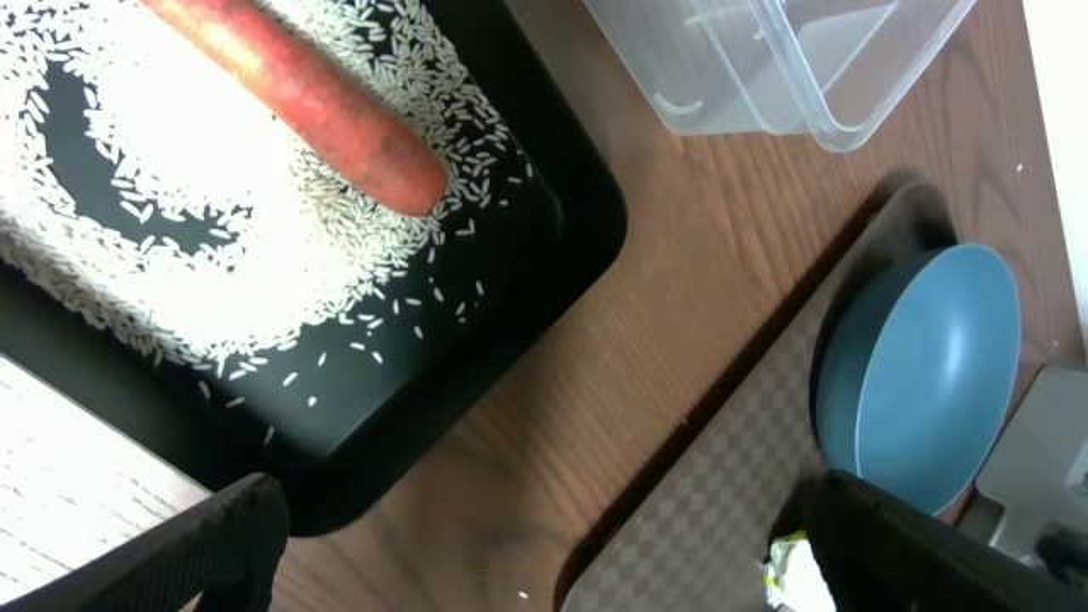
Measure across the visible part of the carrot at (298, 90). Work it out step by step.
True span ~ 2.6 cm
Edges: (278, 114), (327, 58)
Apparent span = sqrt((327 - 278)**2 + (114 - 58)**2) = 74 px
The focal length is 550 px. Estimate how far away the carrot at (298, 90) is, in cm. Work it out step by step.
Depth = focal length * true span / apparent span = 550 * 2.6 / 74 = 19.3 cm
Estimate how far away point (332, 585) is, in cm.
24.7
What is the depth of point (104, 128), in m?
0.179
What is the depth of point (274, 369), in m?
0.216
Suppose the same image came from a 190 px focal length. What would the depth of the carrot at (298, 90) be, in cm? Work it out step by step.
Depth = focal length * true span / apparent span = 190 * 2.6 / 74 = 6.7 cm
